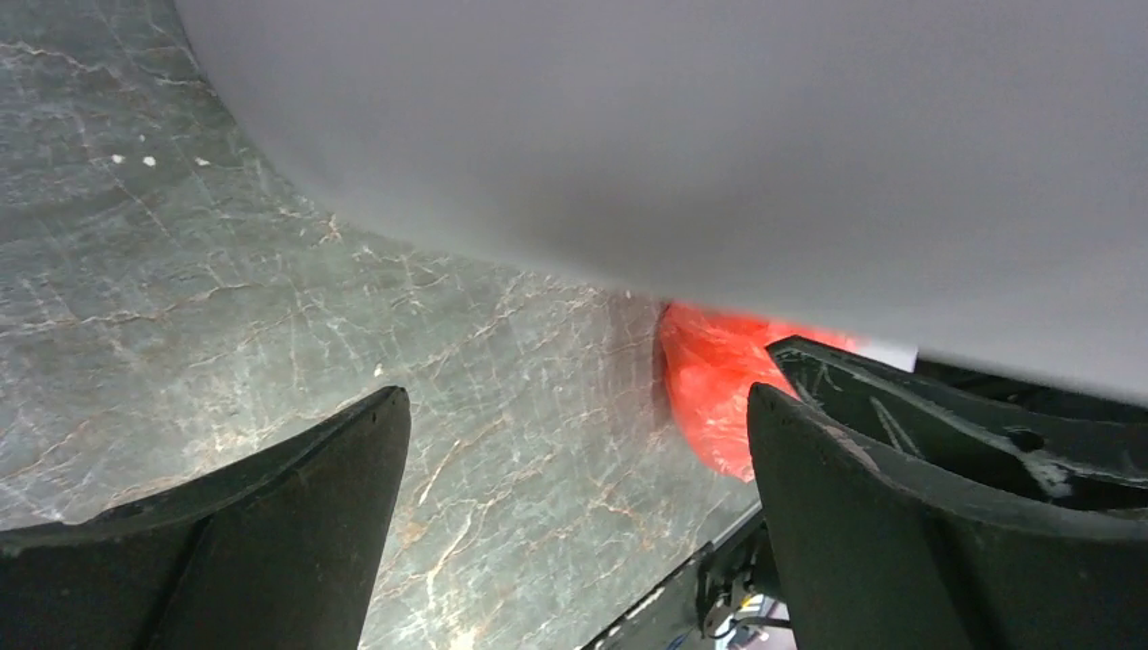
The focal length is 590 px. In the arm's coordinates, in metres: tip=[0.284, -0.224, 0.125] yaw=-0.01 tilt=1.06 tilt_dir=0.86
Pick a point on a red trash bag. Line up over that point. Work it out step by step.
Red trash bag: at (715, 341)
Where the gripper would land: (348, 347)
Gap right in the picture ≈ 0.216 m
Gap up in the picture ≈ -0.024 m
Picture right, in the arm's axes = (cos(yaw), sin(yaw)) = (cos(-0.01), sin(-0.01)) = (1.000, -0.010)
Picture up, in the arm's axes = (-sin(yaw), cos(yaw)) = (0.010, 1.000)
Move = gap right × picture right + gap up × picture up = 0.216 × (1.000, -0.010) + (-0.024) × (0.010, 1.000) = (0.216, -0.026) m
Target = tip + move = (0.284, -0.224) + (0.216, -0.026) = (0.500, -0.250) m
Length of the move = √(0.216² + (-0.026)²) = 0.218 m
Lined up to begin with (within 0.02 m)? 0.218 ≥ 0.02, so no
